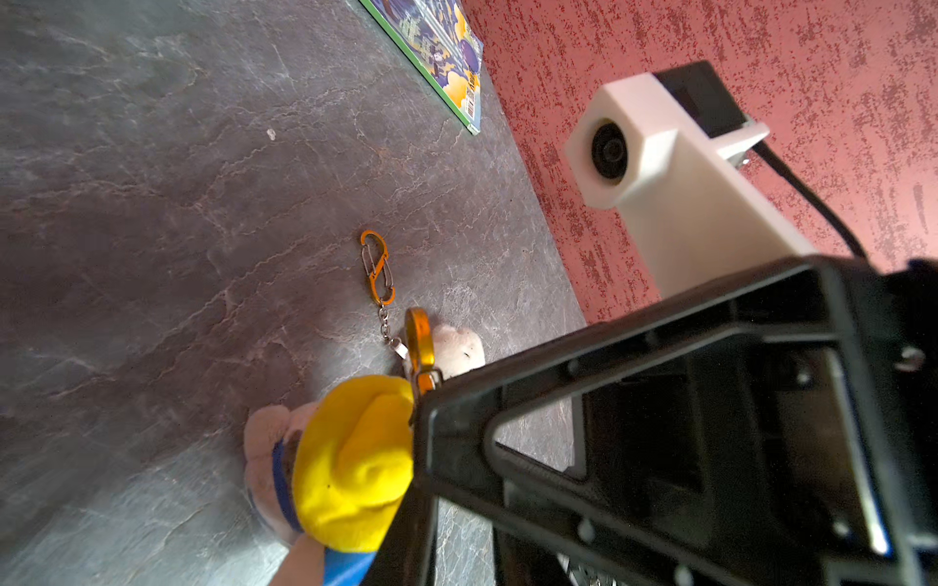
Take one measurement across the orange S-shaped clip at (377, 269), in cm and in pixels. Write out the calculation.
Actual size: about 5.6 cm
Opposite edges: (370, 230), (384, 306)
Size in pixels = sqrt((384 - 370)^2 + (306 - 230)^2) = 77 px
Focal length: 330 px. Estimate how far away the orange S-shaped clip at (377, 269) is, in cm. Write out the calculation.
Distance from the camera = focal length * actual size / size in pixels = 330 * 5.6 / 77 = 24.0 cm
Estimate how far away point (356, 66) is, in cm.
29.4
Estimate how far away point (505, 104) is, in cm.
63.1
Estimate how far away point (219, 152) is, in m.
0.183
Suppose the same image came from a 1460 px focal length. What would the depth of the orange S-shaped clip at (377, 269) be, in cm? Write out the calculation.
Distance from the camera = focal length * actual size / size in pixels = 1460 * 5.6 / 77 = 106.2 cm
